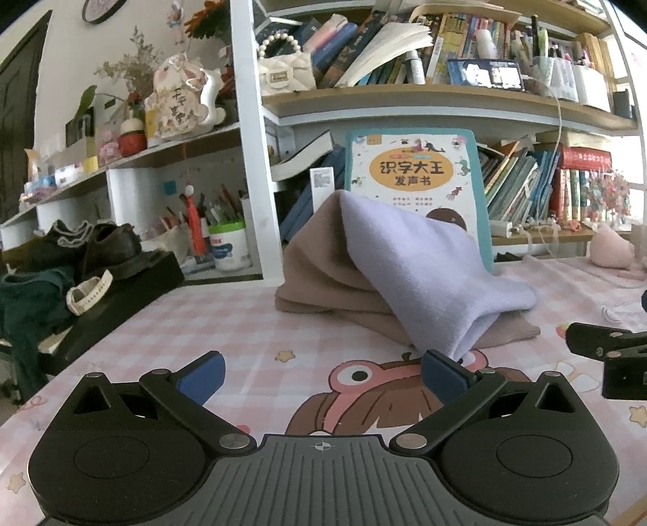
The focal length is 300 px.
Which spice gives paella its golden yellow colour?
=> Saffron
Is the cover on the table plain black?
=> No, it has a pink and white checked pattern with cartoon pictures.
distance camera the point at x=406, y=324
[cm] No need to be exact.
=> 25
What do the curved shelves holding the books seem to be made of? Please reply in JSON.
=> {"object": "curved bookshelves", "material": "wood, with white-painted edges"}
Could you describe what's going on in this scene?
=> A black gripper faces a table with a pink and white checked cover, where a lilac cloth and a brownish one lie in a heap. Behind them, a board with Korean writing stands in front of shelves packed with books and small items. To the left, shoes and dark clothing rest on a black surface near more white shelving.
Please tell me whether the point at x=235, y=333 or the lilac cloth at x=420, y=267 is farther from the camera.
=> point at x=235, y=333
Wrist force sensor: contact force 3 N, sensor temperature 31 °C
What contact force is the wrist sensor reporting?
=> The wrist sensor is reporting a contact force of 3 N.
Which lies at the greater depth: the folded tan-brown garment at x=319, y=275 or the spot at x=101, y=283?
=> spot at x=101, y=283
